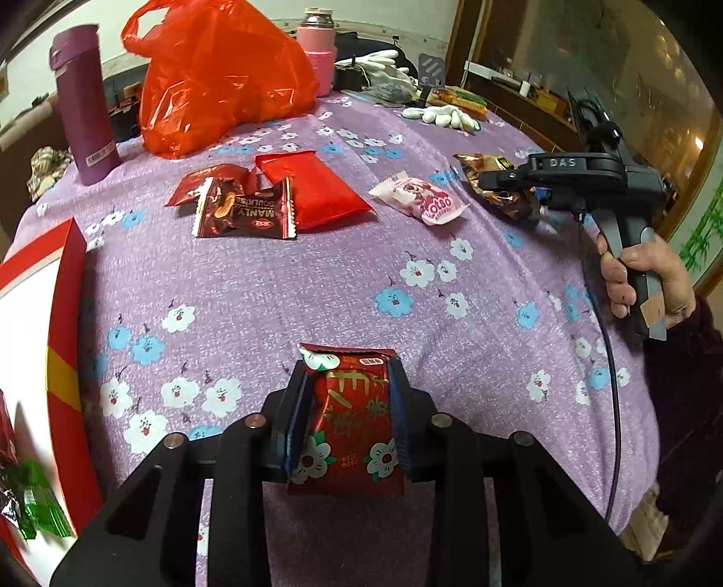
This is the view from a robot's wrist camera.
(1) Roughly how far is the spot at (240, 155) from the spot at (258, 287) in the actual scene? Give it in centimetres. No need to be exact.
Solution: About 19 cm apart.
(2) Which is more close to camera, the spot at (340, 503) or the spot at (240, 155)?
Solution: It looks like the spot at (340, 503) is nearer.
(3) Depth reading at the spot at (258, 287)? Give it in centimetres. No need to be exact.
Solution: I'd say 16 cm.
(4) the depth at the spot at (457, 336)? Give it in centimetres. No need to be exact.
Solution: Roughly 16 cm.
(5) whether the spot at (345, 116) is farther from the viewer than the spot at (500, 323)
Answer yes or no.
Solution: Yes
